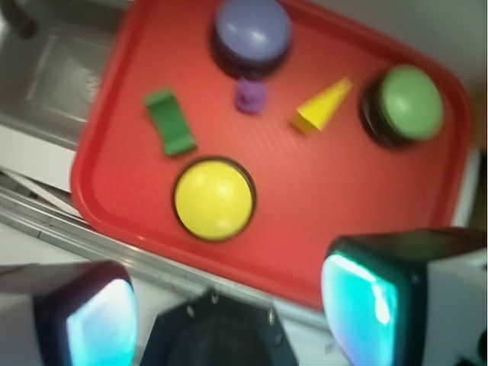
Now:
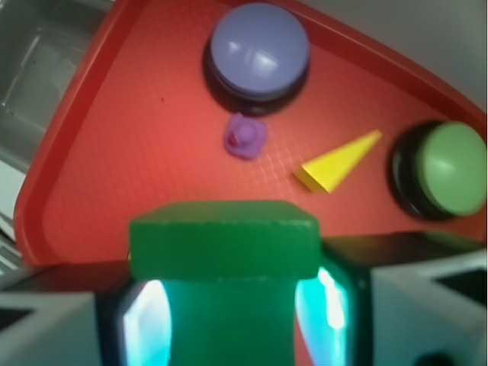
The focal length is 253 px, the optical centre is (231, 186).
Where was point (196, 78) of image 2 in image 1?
[205, 56]
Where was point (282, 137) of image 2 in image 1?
[278, 95]
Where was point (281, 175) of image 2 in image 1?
[281, 124]
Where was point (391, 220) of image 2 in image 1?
[368, 150]
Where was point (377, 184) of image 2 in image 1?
[354, 124]
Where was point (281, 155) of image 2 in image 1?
[279, 109]
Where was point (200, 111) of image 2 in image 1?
[212, 81]
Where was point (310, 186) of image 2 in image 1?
[304, 130]
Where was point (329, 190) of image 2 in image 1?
[319, 128]
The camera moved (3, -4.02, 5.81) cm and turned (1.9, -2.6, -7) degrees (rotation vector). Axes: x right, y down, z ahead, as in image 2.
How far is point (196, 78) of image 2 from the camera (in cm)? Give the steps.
Match in image 1: (205, 56)
Lens distortion: small
Without the rotation = (205, 56) rotated by (-1.9, 2.6, 7) degrees = (232, 65)
Parallax in x = 232 − 196 = 36 px
Pixels from centre = 232 − 231 = 1 px
Depth = (focal length × move right − pixels from centre × move ahead) ÷ parallax = (253 × 3 − 1 × 5.81) ÷ 36 = (759 − 5.81) ÷ 36 = 753.19 ÷ 36 = 20.9 cm
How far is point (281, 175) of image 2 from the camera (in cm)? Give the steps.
Match in image 1: (281, 124)
Lens distortion: small
Without the rotation = (281, 124) rotated by (-1.9, 2.6, 7) degrees = (299, 139)
Parallax in y = 139 − 175 = -36 px
Pixels from centre = 139 − 186 = -47 px
Depth = (focal length × move down − pixels from centre × move ahead) ÷ parallax = (253 × (-4.02) − (-47) × 5.81) ÷ (-36) = (-1017.06 − (-273.07)) ÷ (-36) = -743.99 ÷ (-36) = 20.7 cm
